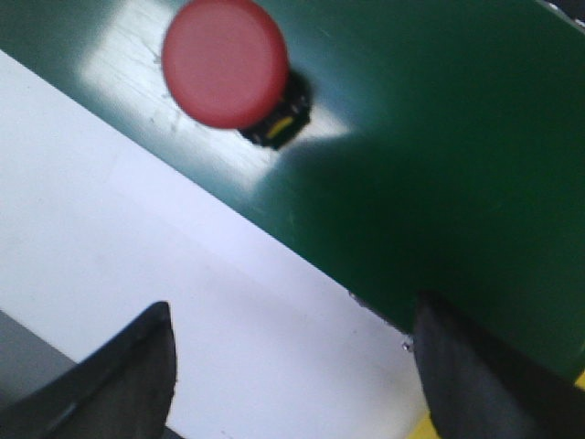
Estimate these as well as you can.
(1) fingers -> the red button: lateral, vertical, depth?
A: left: 1.9 centimetres, up: 6.8 centimetres and forward: 2.1 centimetres
B: left: 1.9 centimetres, down: 6.8 centimetres and forward: 2.1 centimetres
Solution: A
